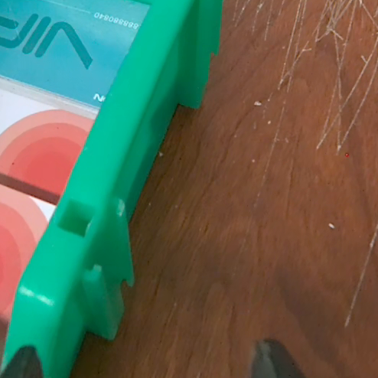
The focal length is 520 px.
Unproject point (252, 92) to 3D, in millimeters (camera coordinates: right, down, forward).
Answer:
(27, -40, 224)

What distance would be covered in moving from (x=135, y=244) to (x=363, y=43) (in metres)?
0.14

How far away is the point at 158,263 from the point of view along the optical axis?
19.0 cm

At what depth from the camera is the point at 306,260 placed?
0.19 m

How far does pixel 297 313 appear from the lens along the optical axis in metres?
0.18

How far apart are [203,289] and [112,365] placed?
0.04 meters

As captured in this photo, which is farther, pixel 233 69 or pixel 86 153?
pixel 233 69

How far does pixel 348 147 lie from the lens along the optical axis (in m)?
0.21

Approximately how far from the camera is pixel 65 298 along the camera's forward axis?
0.10 meters

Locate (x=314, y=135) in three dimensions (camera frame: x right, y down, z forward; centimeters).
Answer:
(5.0, -2.1, 21.5)

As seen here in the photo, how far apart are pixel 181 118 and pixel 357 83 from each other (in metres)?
0.08

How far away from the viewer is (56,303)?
10.4 cm

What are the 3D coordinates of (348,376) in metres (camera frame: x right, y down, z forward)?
(0.048, 0.051, 0.177)

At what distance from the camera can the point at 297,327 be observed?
18.2 centimetres

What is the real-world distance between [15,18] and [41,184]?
7.2 cm

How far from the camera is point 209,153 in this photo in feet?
0.69

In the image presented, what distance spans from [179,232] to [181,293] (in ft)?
0.07

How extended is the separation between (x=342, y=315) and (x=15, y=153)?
125 mm

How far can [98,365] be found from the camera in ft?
0.57
